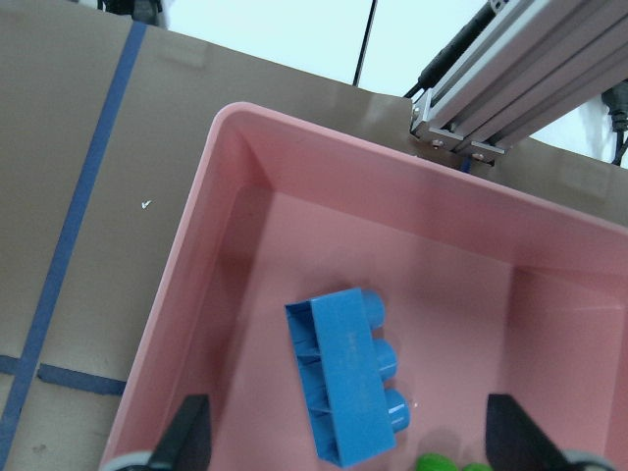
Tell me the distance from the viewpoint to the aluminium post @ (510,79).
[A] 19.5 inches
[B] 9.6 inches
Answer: B
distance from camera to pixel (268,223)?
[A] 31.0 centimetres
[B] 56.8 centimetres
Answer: A
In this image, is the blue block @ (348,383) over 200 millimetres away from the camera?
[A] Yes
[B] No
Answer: A
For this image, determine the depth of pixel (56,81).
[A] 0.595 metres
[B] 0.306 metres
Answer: B
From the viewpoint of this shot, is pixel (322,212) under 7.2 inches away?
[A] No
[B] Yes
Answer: A
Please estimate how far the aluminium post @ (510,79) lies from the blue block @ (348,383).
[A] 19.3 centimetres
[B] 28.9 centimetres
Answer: A
